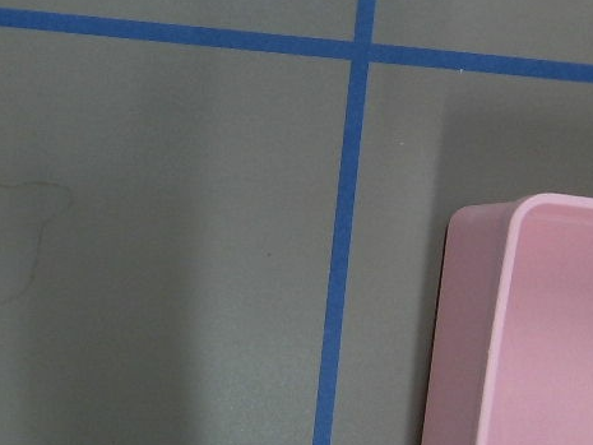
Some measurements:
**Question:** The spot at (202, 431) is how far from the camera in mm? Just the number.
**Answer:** 340

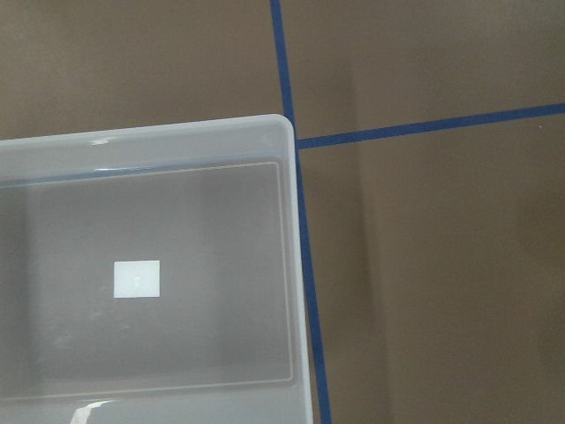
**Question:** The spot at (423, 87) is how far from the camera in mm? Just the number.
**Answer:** 408

